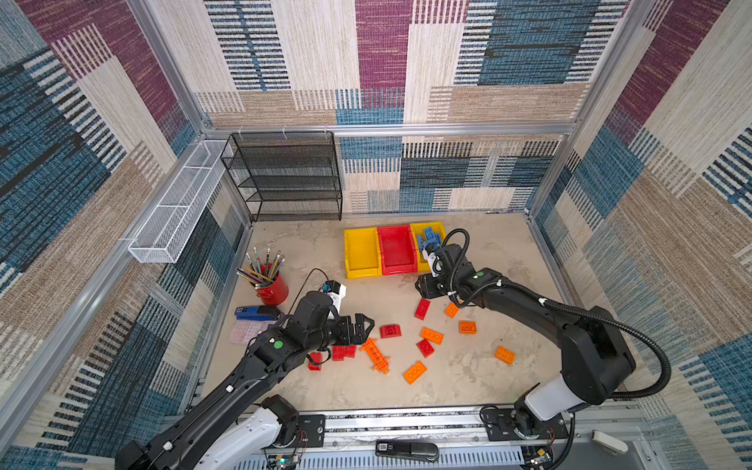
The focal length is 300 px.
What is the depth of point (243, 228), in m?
1.257
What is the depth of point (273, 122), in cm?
94.8
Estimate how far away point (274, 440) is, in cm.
63.3
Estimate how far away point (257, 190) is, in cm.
112.5
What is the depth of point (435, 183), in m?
1.163
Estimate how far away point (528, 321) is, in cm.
54.4
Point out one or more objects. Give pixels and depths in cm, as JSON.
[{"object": "red plastic bin", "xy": [402, 250], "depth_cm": 113.2}, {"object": "red metal pencil cup", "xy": [272, 295], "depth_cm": 91.3}, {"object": "blue stapler", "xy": [241, 313], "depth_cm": 92.4}, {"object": "black remote on rail", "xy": [425, 451], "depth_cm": 66.9}, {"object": "black wire mesh shelf", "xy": [278, 176], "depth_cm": 112.4}]
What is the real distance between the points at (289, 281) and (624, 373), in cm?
91.6
